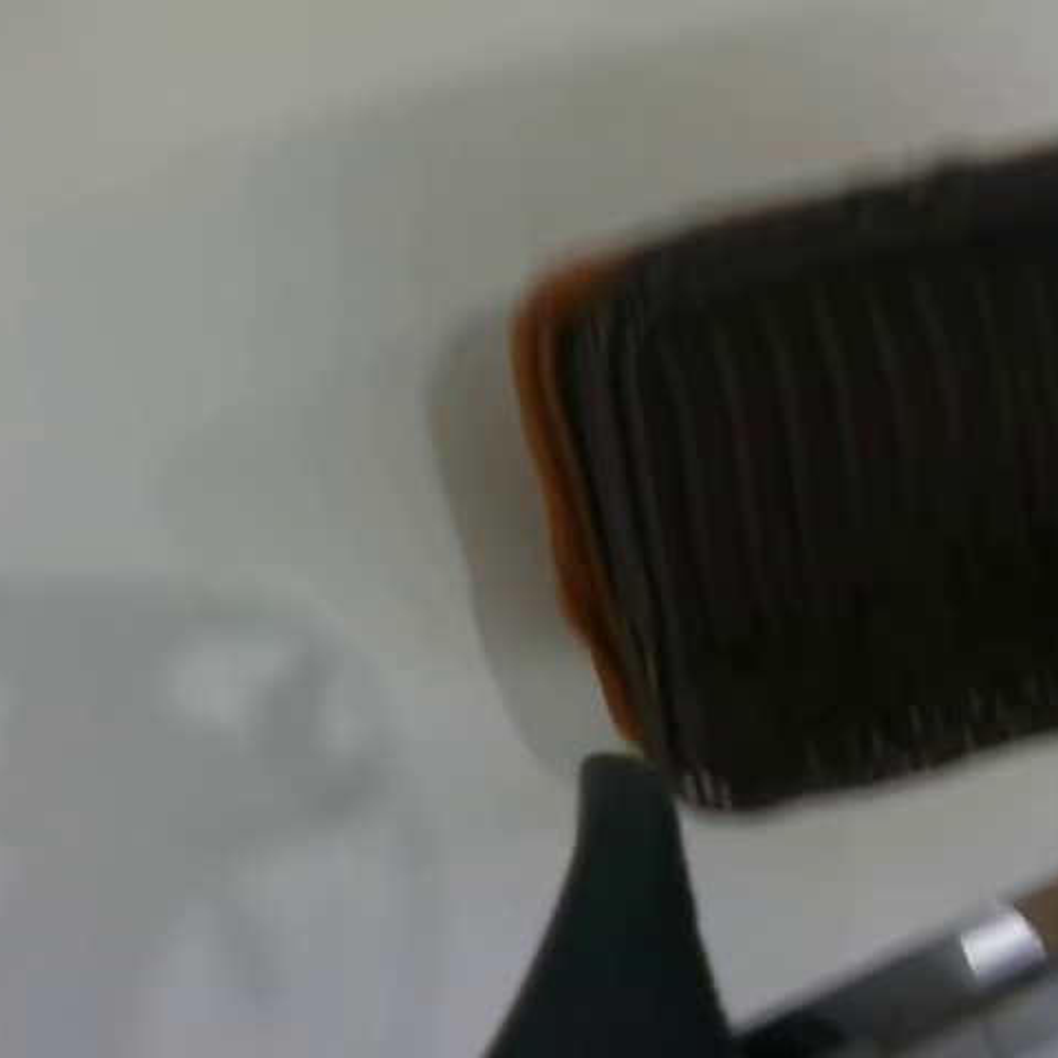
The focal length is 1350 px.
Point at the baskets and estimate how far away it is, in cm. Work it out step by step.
Position in the image: (869, 463)
Opposite edges: (818, 196), (950, 763)
Apparent size = sqrt((950 - 818)^2 + (763 - 196)^2) = 582 px
Real size ≈ 21.1 cm
Depth = focal length * real size / apparent size = 1350 * 21.1 / 582 = 48.9 cm
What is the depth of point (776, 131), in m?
0.609
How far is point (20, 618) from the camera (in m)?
0.528
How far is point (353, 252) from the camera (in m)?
0.566
